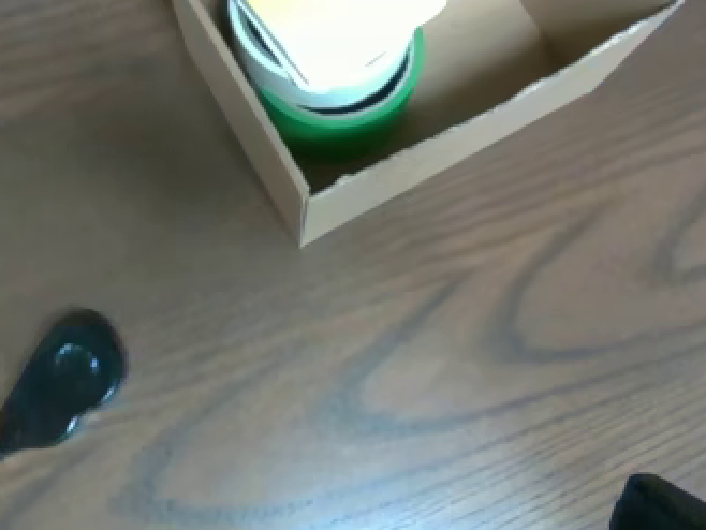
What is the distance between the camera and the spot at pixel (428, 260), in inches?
15.1
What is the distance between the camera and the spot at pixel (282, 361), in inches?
14.4
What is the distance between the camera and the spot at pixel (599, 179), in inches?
15.8
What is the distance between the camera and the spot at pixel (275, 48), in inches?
11.9
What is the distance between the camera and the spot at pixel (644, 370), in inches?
15.1
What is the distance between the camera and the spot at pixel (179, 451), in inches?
13.9
